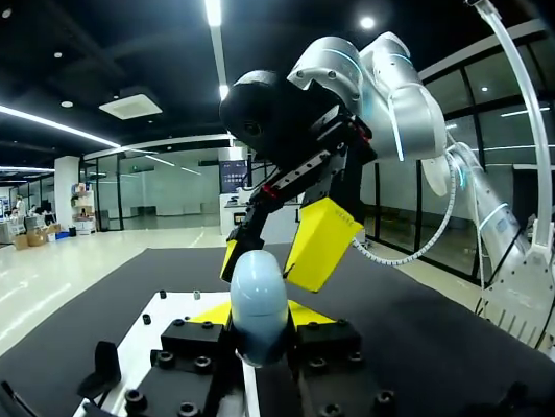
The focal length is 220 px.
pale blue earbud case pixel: (x=259, y=300)
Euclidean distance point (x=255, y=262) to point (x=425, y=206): 309 centimeters
